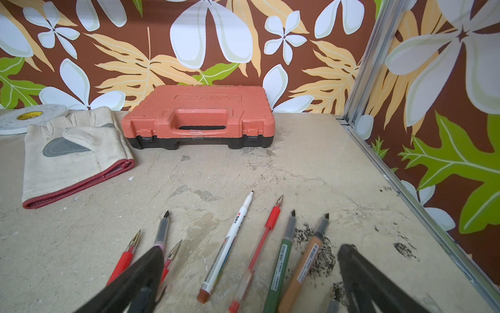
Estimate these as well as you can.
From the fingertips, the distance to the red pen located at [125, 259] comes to 15.9 centimeters.
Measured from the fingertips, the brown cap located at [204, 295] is 10.1 centimeters away.
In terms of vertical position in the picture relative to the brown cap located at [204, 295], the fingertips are further up.
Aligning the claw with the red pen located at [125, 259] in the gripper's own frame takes 12.7 centimeters left and 8.0 centimeters down.
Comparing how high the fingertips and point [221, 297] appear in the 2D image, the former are higher.
